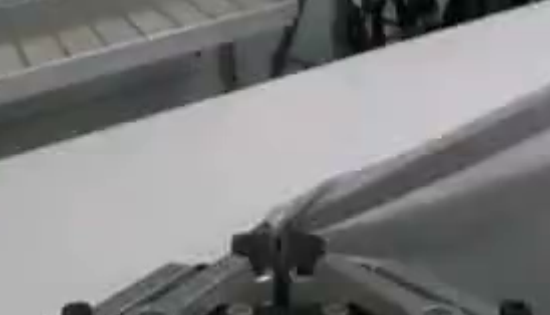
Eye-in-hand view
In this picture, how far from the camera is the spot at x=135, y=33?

39.7 in

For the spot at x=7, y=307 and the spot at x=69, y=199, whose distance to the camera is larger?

the spot at x=69, y=199

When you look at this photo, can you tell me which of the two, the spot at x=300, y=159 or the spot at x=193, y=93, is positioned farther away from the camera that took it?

the spot at x=193, y=93

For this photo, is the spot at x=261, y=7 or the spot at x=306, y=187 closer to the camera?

the spot at x=306, y=187

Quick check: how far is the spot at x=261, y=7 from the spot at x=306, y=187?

24.5 in

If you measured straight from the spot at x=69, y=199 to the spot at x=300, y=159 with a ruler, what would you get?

6.9 in

